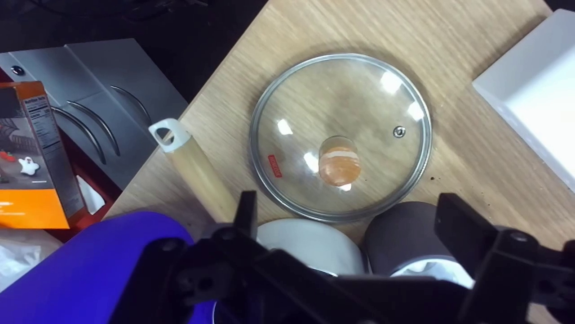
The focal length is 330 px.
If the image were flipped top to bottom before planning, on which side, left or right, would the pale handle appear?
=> Left.
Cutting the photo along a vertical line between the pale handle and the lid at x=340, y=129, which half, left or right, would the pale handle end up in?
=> Left.
